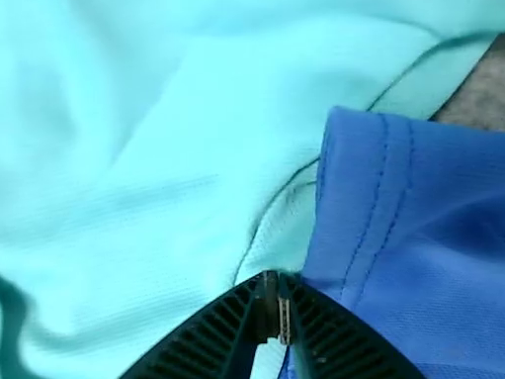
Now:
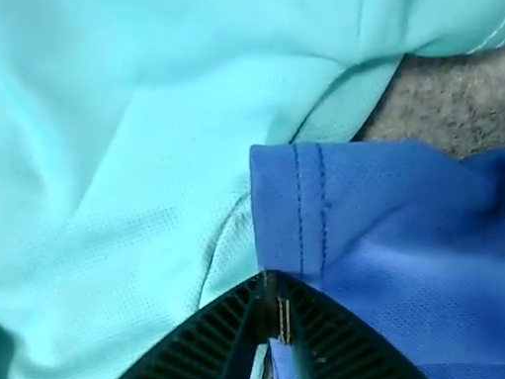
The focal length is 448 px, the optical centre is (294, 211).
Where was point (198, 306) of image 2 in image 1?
[233, 283]
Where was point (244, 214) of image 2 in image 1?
[296, 188]
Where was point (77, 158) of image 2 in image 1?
[118, 109]
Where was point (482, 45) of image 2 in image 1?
out of view
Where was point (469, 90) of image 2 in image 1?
out of view
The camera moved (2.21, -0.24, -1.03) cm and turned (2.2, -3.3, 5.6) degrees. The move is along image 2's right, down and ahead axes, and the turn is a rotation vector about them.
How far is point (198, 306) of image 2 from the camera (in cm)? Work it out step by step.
In image 1: (233, 283)
Lens distortion: small
Without the rotation = (233, 283) rotated by (-2.2, 3.3, -5.6) degrees = (267, 305)
Shift in x = 267 − 198 = 69 px
Pixels from centre = 267 − 294 = -27 px
Depth = (focal length × move right − pixels from centre × move ahead) ÷ shift = (448 × 2.21 − (-27) × (-1.03)) ÷ 69 = (990.08 − 27.81) ÷ 69 = 962.27 ÷ 69 = 13.9 cm
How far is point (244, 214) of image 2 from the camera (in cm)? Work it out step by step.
In image 1: (296, 188)
Lens distortion: small
Without the rotation = (296, 188) rotated by (-2.2, 3.3, -5.6) degrees = (320, 204)
Shift in x = 320 − 244 = 76 px
Pixels from centre = 320 − 294 = 26 px
Depth = (focal length × move right − pixels from centre × move ahead) ÷ shift = (448 × 2.21 − 26 × (-1.03)) ÷ 76 = (990.08 − (-26.78)) ÷ 76 = 1016.86 ÷ 76 = 13.4 cm
